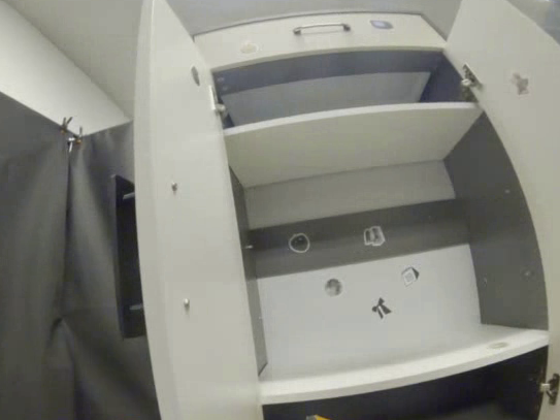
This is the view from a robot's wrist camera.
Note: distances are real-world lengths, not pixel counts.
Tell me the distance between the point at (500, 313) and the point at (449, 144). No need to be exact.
Around 42 cm.
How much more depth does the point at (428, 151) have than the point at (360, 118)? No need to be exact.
Approximately 15 cm.
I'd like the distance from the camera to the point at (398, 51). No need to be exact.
Depth: 58 cm.
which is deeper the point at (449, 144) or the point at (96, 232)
The point at (96, 232).
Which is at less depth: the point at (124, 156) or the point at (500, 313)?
The point at (500, 313) is closest.
